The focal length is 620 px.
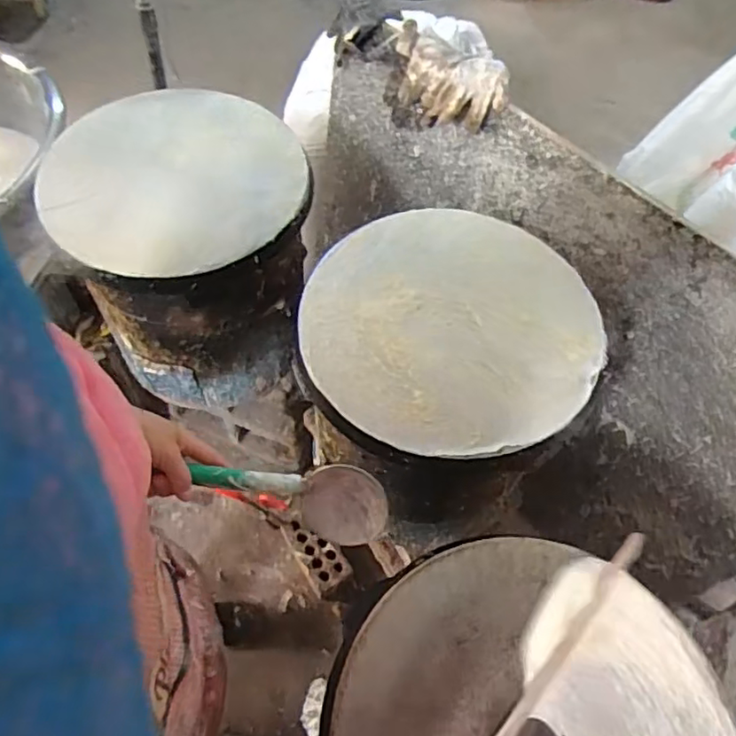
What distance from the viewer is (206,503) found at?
1560 mm

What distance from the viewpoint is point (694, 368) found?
3.212 feet

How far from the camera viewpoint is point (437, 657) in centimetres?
59.1

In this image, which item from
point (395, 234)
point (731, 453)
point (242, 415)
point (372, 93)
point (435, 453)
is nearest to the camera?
point (435, 453)

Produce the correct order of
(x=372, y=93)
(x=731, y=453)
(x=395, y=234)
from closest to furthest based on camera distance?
1. (x=395, y=234)
2. (x=731, y=453)
3. (x=372, y=93)

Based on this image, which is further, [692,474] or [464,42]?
[464,42]

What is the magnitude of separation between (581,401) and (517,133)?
1.607 ft

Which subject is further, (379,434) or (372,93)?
(372,93)

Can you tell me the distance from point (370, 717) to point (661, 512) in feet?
2.814

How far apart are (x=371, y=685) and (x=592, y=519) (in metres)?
0.912

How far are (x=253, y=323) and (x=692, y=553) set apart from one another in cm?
93.7

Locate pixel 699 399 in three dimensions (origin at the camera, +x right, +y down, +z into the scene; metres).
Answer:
(0.531, 0.051, 0.997)

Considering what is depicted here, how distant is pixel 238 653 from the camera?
1.367 m

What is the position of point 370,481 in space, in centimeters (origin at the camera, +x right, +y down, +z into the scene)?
(0.2, 12.3, 67.1)

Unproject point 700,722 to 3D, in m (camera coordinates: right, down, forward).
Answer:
(0.316, 0.337, 0.591)

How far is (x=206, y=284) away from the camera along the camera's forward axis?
846mm

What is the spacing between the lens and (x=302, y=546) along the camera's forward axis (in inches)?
55.55

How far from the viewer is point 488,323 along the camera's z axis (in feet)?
2.604

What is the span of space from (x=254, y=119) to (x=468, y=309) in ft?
1.638

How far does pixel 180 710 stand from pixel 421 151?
3.287ft

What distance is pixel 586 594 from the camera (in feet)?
2.047

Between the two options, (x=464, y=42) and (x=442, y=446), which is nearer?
(x=442, y=446)

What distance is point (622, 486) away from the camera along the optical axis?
4.122 feet
